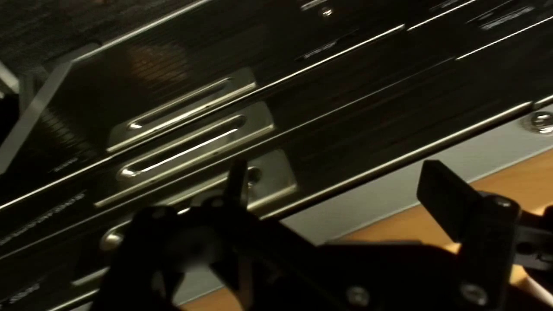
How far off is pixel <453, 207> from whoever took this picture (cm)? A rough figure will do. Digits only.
13

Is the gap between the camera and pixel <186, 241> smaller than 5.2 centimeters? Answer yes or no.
no

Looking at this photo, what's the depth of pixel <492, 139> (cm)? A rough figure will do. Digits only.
24

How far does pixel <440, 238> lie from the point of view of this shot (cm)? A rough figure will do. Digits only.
21

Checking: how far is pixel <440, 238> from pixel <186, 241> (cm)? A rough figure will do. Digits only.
17

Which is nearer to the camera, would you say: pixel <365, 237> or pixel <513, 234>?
pixel <513, 234>

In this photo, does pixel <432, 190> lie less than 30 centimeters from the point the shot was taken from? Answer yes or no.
yes

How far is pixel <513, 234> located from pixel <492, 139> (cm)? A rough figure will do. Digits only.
18

